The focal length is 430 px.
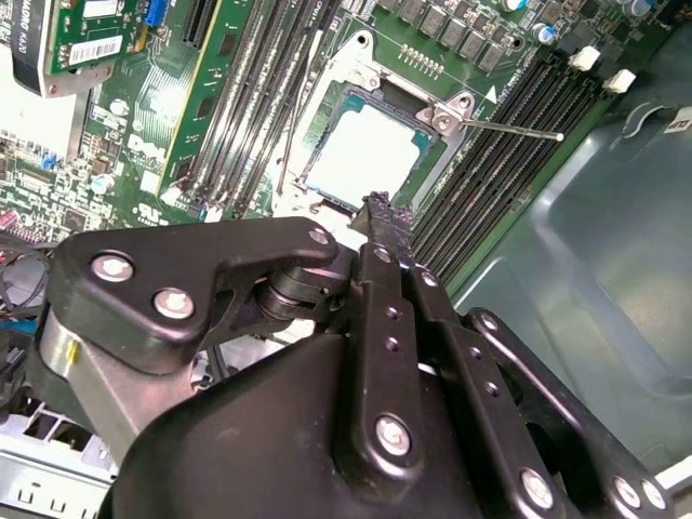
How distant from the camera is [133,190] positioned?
0.775 ft

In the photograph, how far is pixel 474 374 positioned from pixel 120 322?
6.5cm

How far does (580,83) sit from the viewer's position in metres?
0.193

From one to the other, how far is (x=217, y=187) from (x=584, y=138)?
18.9 cm

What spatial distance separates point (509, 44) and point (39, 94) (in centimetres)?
18.8

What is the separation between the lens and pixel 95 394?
0.220 ft

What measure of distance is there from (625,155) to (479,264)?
92 millimetres

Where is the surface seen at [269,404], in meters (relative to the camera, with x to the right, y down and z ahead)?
(-0.011, 0.023, 0.065)

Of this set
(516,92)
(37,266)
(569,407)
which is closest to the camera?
(569,407)

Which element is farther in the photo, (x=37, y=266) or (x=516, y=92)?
(x=37, y=266)

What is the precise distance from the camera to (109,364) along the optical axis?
0.067 m

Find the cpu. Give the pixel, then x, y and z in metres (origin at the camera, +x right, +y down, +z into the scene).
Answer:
(368, 151), at (0.012, -0.052, 0.211)

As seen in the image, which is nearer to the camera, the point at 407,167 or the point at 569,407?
the point at 569,407

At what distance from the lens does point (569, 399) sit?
101mm

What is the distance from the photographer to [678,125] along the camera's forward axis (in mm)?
167

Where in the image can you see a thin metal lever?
[508, 129]

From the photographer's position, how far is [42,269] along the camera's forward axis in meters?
0.268

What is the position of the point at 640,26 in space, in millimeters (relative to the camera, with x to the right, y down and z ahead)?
(130, -101, 186)

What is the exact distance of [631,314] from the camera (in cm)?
15.1
